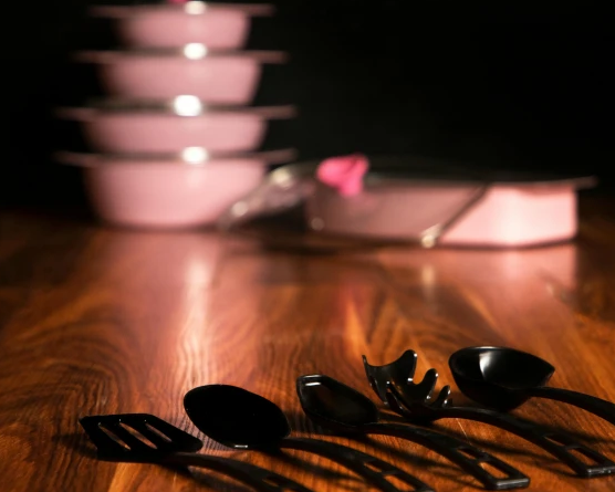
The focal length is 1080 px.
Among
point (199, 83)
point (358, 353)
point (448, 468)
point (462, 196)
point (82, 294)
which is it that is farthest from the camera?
point (199, 83)

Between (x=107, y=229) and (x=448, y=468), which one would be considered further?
(x=107, y=229)

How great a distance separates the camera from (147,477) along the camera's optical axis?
0.65 m

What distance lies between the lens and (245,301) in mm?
1256

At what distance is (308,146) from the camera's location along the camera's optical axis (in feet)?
7.66

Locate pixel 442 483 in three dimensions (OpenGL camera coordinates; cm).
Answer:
(8, -14, -63)

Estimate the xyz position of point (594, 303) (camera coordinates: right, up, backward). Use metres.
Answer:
(0.33, -0.07, -1.23)

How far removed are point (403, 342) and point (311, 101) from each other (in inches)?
53.1

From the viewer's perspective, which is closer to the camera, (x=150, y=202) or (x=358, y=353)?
(x=358, y=353)

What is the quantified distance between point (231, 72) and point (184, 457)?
51.9 inches

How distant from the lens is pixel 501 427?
659mm

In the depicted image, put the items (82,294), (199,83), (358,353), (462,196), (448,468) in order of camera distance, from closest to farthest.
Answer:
(448,468) < (358,353) < (82,294) < (462,196) < (199,83)

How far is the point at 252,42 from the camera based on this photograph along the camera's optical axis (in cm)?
233

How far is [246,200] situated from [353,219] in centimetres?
19

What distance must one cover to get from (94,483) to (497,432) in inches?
10.7

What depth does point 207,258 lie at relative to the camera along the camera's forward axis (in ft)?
5.22

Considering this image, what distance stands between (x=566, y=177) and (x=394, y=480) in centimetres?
108

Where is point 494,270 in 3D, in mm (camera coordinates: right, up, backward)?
(254, -33, -1453)

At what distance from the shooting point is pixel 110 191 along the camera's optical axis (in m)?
1.87

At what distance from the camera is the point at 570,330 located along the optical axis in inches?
43.0

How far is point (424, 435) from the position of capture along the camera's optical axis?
630mm

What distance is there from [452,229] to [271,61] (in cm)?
83
